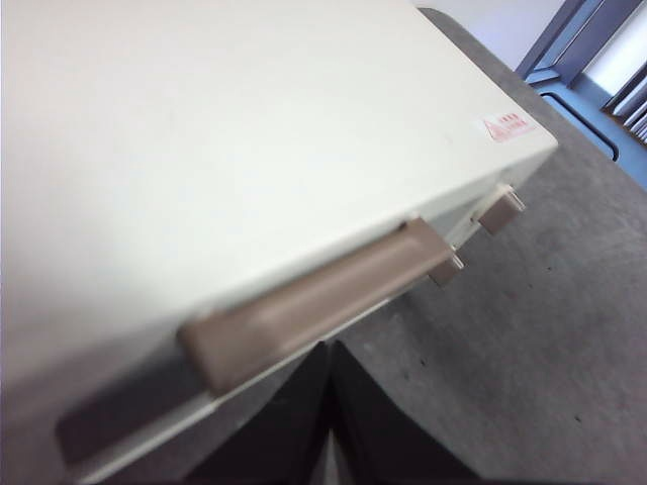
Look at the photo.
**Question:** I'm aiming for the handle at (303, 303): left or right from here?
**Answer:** left

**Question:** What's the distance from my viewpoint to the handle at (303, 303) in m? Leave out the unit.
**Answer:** 0.179

